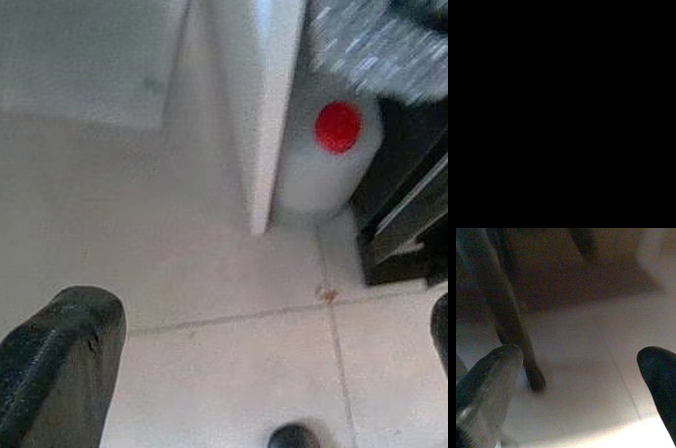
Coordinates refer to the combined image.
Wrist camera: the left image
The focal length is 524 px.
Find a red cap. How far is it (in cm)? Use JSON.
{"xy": [336, 127], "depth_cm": 47.1}
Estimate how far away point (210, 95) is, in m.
0.73
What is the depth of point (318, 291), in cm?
68.4
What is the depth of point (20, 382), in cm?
6.7
